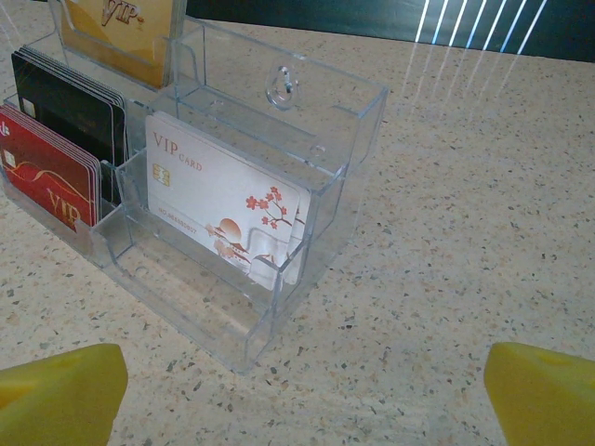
Teleop check — nudging the hand 10 cm forward, would it still be short of the holder at (290, 113)? (yes/no) Yes
To aim at the holder at (290, 113), where should the TCP go, across and up or down? Give it in centimeters. Digits only. Positive means right and down. (-0.9, -2.3)
Would a 5 cm advance of the TCP along its approach vector fall short of the card at (232, 206)? (yes/no) Yes
Looking at the image, is the card at (232, 206) situated on the gripper's left or right? left
In the hand cam, gripper up or down to aim squarely at the card at (232, 206)? up
